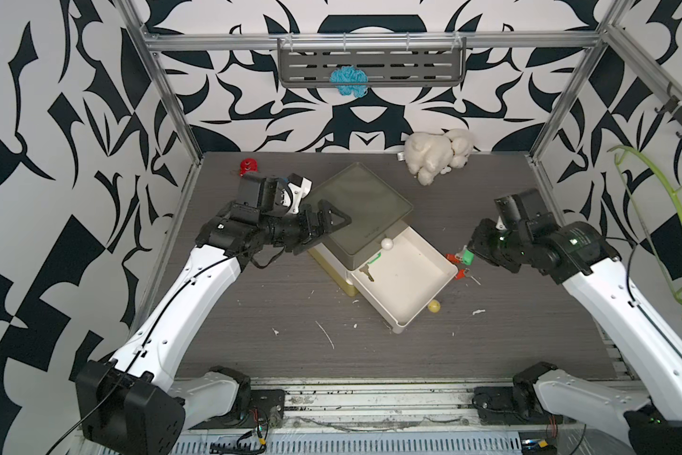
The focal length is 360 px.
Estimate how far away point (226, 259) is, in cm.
50.0
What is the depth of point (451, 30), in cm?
94.2
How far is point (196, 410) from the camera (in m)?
0.527
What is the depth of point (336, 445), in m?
0.715
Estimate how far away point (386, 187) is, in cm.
87.1
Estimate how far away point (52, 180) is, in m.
0.675
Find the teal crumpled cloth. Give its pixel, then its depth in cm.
(349, 80), 92.5 cm
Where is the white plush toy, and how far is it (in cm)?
(426, 155), 110.5 cm
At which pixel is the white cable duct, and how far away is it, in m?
(264, 444), 0.695 m
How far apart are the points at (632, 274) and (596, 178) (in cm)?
33.8
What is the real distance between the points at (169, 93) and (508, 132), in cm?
107.2
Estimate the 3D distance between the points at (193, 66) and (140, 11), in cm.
17.7
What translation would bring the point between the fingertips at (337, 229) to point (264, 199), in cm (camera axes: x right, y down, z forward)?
-11.5, -6.6, -14.1
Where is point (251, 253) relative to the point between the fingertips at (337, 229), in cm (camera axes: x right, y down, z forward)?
-12.5, 1.6, -18.5
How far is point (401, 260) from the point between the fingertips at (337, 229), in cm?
23.9
